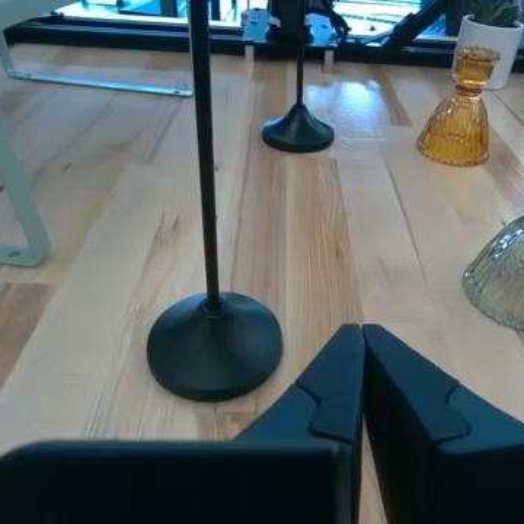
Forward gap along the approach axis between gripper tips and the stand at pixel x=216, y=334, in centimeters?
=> Approx. 11.5 cm
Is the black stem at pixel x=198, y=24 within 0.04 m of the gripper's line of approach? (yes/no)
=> No
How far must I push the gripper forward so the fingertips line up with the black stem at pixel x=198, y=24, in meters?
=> Approx. 0.082 m
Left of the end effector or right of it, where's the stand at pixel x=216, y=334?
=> Left
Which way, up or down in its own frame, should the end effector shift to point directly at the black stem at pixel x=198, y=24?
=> Up
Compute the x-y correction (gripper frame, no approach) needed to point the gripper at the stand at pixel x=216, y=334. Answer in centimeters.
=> 6.3 cm left; 5.7 cm down
